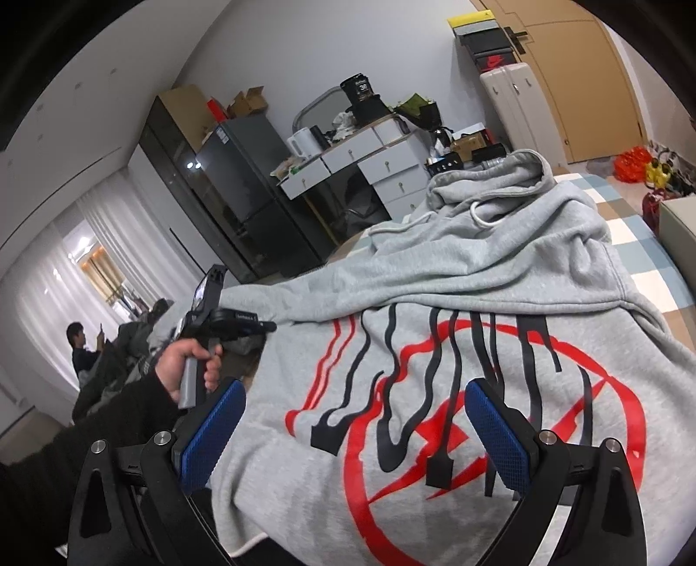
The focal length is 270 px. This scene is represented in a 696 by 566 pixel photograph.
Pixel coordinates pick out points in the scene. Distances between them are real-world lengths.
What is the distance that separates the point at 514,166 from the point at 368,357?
1.242ft

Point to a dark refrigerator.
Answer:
(244, 174)

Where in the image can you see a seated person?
[80, 350]

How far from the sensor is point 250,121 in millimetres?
1624

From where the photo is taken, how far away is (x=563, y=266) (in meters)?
0.22

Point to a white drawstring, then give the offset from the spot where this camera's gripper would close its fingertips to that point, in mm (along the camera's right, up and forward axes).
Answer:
(477, 219), offset (174, 156, 216)

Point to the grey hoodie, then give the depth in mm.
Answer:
[435,348], 260 mm

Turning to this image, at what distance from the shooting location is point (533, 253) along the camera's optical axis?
0.24 m

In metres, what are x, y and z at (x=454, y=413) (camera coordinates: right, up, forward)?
(0.080, -0.089, 0.194)

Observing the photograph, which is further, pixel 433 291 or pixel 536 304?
pixel 433 291

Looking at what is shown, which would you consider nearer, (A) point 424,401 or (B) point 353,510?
(B) point 353,510

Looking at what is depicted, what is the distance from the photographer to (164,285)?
2616 mm

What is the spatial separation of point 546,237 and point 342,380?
0.929 ft

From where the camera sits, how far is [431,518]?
0.465 ft

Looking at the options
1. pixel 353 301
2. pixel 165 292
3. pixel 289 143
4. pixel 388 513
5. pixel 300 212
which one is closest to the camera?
pixel 388 513

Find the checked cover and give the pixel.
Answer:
[631, 244]

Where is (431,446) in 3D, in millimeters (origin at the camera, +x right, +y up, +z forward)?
(59, -112, 184)

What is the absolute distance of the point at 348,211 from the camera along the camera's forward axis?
1.82 metres

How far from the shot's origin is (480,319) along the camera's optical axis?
0.25 meters

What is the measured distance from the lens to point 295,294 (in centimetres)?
50.7

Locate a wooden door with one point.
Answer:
[579, 79]

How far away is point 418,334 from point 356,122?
1502mm

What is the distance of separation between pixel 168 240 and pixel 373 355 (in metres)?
3.27
